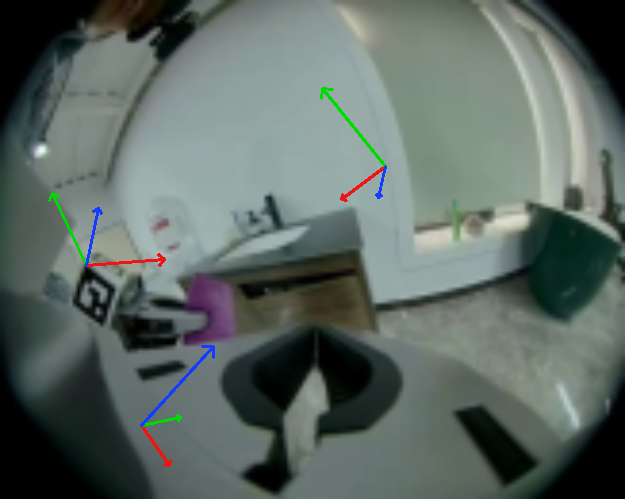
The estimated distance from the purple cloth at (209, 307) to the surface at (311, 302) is 260 mm.
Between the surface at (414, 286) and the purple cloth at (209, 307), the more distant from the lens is the surface at (414, 286).
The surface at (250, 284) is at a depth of 464 mm.
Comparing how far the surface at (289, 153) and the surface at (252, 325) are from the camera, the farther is the surface at (289, 153).
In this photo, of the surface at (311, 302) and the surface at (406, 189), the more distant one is the surface at (406, 189).
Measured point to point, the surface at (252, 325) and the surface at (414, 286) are 972 mm apart.
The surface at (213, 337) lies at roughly 186 mm from the camera.
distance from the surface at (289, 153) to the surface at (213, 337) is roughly 811 mm
